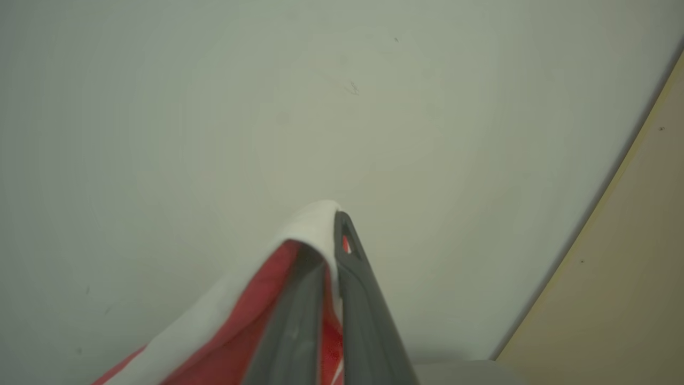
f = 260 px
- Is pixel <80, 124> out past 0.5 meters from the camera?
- no
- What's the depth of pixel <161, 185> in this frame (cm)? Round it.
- 36 centimeters
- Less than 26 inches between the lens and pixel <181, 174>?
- yes
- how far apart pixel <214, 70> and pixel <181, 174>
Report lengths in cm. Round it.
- 15 centimeters
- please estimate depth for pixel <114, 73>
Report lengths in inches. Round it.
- 12 inches
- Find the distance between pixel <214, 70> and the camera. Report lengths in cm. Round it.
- 33 centimeters
